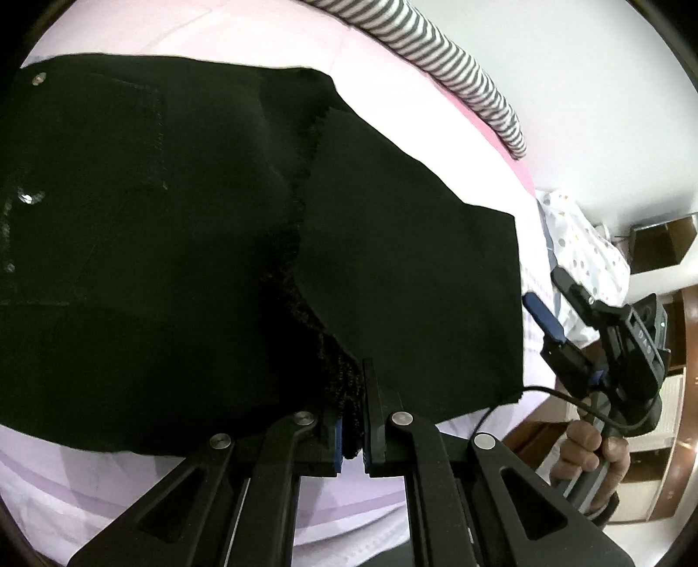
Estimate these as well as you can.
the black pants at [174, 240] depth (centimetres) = 9.8
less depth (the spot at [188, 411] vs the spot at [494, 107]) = spot at [188, 411]
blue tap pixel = No blue tap visible.
